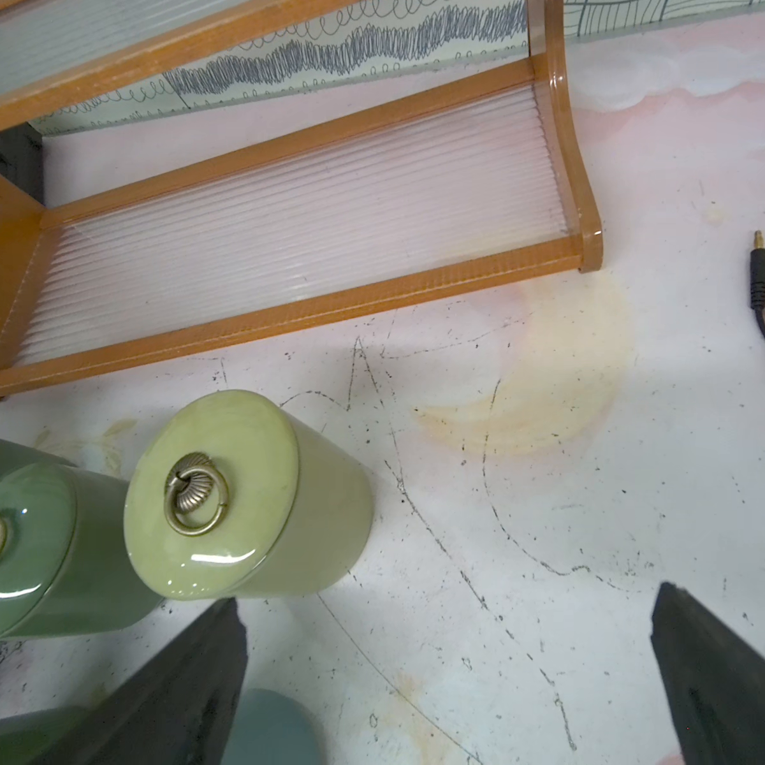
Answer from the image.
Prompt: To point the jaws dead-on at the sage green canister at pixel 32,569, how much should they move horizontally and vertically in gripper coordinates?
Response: left: 18.2 cm and down: 6.8 cm

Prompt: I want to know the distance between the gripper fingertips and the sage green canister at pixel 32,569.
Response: 20.6 cm

